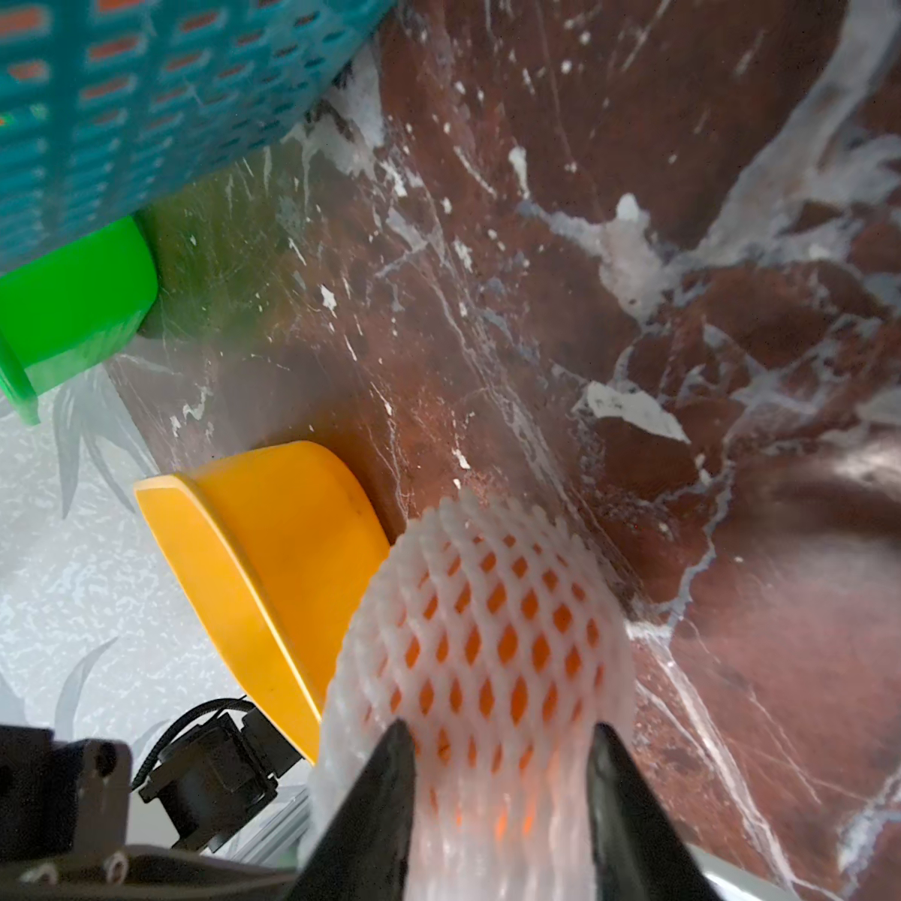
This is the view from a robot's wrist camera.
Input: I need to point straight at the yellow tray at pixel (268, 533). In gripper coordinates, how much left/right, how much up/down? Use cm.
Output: 9.2 cm to the left, 3.0 cm down.
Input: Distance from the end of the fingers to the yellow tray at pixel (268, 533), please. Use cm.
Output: 14.3 cm.
